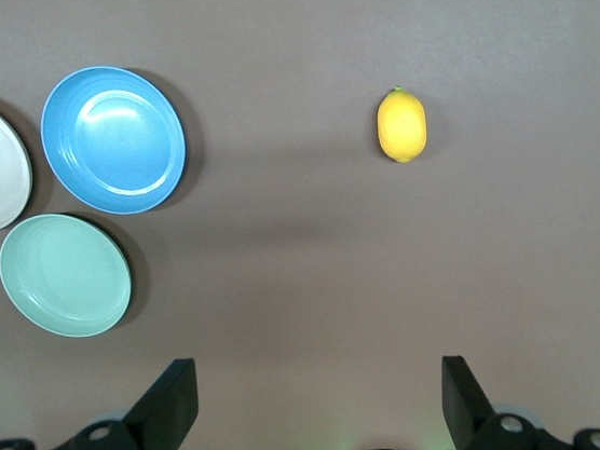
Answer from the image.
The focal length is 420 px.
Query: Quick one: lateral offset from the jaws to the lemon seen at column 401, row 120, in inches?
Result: right 3.0
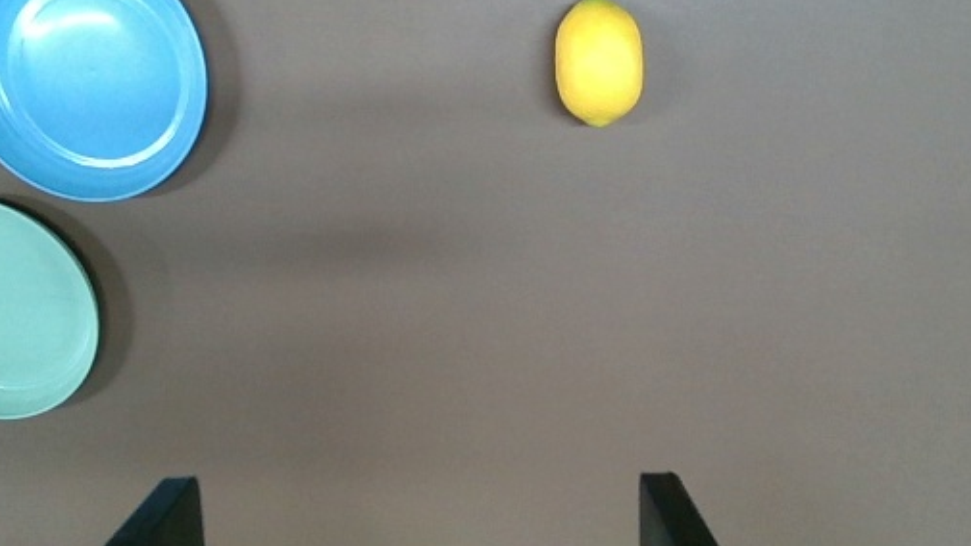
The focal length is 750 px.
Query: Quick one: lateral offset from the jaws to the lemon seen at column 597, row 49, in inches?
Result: right 3.8
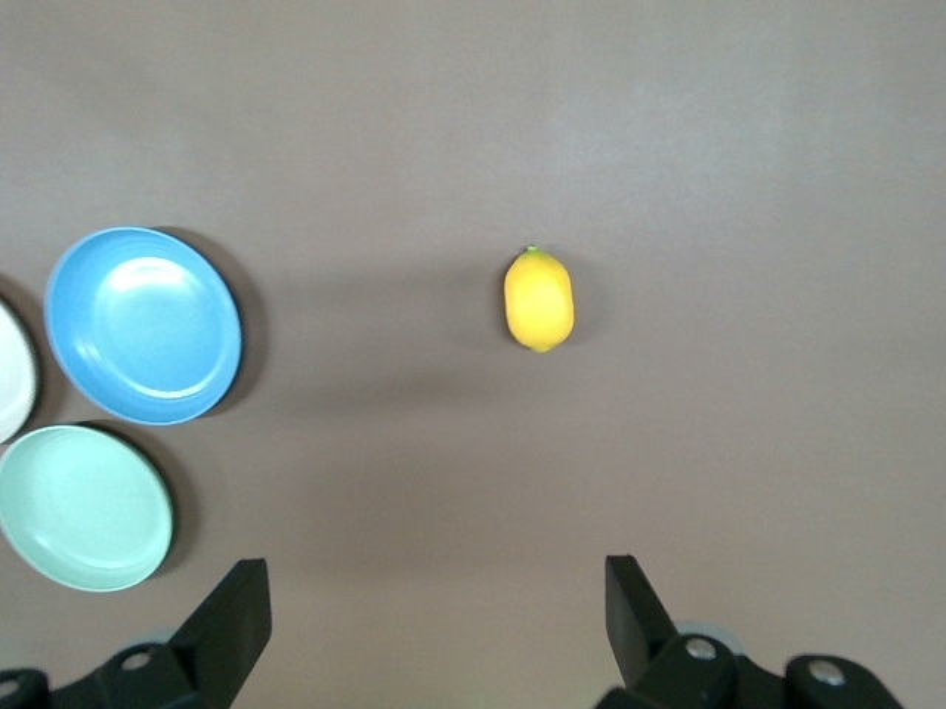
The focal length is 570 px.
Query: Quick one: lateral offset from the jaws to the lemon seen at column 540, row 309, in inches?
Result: right 2.6
